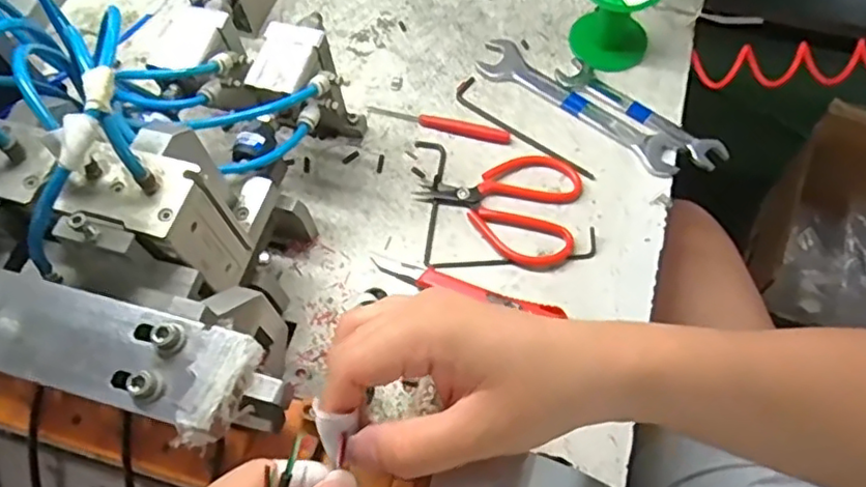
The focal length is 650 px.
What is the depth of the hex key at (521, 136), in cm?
53.9
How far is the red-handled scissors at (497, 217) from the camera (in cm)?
50.7
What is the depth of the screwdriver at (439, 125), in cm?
55.3
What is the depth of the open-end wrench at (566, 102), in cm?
55.5
